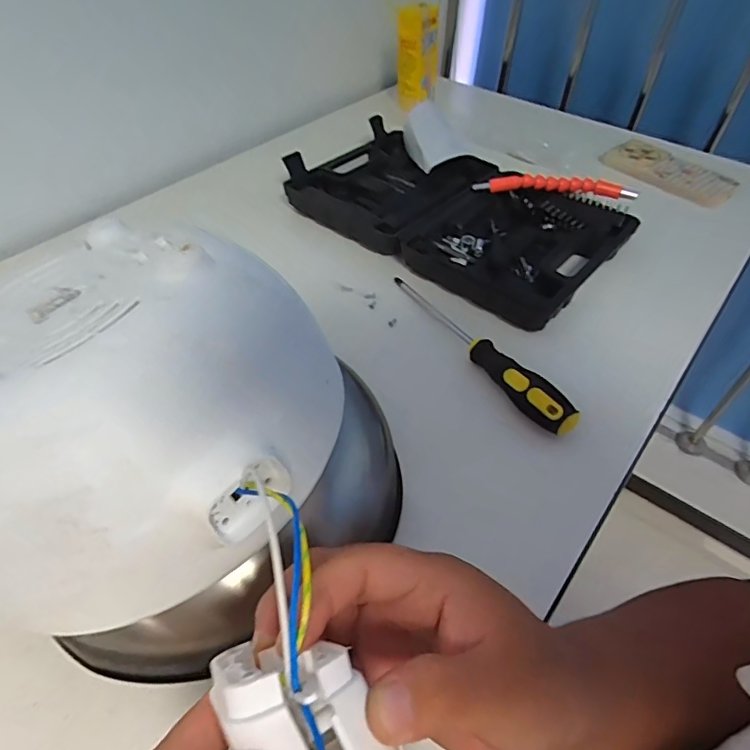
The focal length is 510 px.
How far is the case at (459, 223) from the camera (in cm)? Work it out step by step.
Edges: (284, 156), (592, 274)
Actual size across the line of sight ≈ 36.2 cm
Apparent size = √((592 − 284)² + (274 − 156)²) = 330 px
Depth = focal length × actual size ÷ apparent size = 510 × 36.2 ÷ 330 = 55.9 cm
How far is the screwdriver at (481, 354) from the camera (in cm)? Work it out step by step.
Edges: (399, 278), (557, 435)
Actual size across the line of sight ≈ 18.7 cm
Apparent size = √((557 − 399)² + (435 − 278)²) = 223 px
Depth = focal length × actual size ÷ apparent size = 510 × 18.7 ÷ 223 = 42.8 cm
